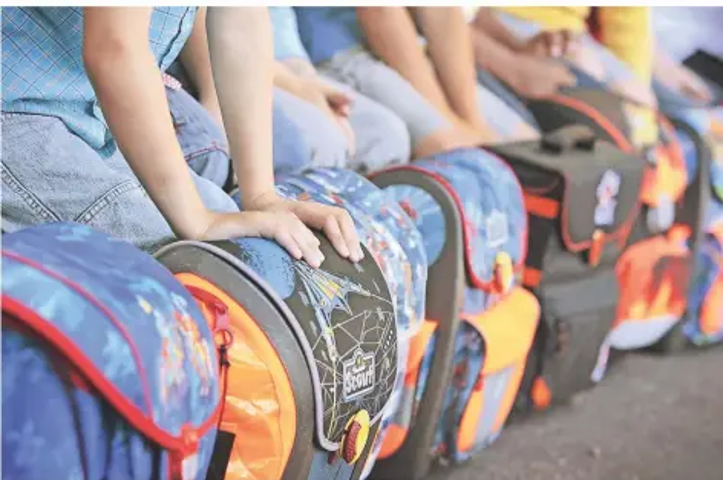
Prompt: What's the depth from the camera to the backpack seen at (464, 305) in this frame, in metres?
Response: 1.716

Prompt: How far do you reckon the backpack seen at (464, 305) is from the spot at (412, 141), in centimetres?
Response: 32.5

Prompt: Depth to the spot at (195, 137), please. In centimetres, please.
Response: 154.9

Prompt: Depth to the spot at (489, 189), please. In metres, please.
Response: 1.762

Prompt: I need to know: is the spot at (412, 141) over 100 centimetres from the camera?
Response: yes

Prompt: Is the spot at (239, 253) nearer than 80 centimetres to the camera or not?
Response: no

